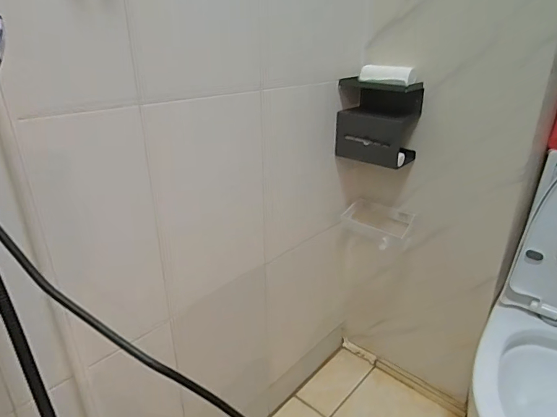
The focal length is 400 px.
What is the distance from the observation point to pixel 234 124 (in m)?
0.789

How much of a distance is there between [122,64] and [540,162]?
94.2cm

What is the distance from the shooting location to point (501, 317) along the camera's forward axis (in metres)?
0.845

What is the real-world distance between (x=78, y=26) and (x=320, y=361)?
119.6 centimetres

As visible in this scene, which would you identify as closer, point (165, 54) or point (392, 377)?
point (165, 54)

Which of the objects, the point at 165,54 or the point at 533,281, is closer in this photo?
the point at 165,54

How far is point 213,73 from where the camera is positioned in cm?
71.9

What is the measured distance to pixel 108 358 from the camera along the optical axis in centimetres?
67.8

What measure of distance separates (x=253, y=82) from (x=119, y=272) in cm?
41.6

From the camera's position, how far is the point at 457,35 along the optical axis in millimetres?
850

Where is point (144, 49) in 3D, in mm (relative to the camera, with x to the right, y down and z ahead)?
(-192, -231, 607)

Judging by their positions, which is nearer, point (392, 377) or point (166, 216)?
point (166, 216)

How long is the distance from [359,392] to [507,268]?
24.82 inches

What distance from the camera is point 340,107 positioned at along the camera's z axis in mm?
1024

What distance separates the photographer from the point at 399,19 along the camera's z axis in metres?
0.929

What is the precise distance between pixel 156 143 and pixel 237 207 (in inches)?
9.05

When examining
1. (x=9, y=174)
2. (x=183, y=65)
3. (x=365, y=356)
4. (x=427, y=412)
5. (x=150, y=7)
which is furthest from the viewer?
(x=365, y=356)

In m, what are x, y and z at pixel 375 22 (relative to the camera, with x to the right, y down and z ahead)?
(0.238, -0.455, 0.960)

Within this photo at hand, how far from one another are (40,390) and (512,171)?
948 mm

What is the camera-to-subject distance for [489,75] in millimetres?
832

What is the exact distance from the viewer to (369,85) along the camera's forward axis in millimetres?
1000

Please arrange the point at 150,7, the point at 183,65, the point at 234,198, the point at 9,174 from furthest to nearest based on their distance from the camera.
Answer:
the point at 234,198 → the point at 183,65 → the point at 150,7 → the point at 9,174

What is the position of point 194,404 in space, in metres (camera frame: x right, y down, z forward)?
(-0.185, 0.441, 0.932)
